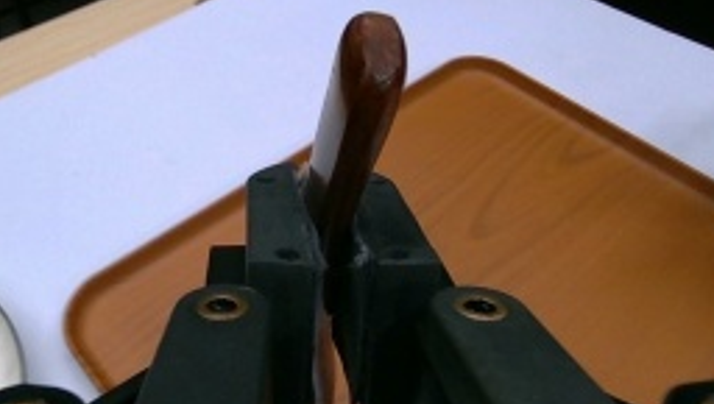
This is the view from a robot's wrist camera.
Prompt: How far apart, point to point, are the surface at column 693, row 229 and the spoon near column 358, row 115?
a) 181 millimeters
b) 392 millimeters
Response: b)

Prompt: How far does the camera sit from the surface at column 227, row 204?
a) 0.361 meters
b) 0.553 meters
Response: a)

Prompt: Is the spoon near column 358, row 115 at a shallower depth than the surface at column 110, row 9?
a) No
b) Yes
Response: b)

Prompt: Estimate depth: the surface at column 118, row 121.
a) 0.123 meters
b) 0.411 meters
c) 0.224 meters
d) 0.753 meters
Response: b)

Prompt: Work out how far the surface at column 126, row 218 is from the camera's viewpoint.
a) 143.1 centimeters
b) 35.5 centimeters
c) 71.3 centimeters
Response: b)

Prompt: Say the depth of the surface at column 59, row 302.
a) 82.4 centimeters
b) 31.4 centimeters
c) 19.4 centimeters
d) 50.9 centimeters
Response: b)

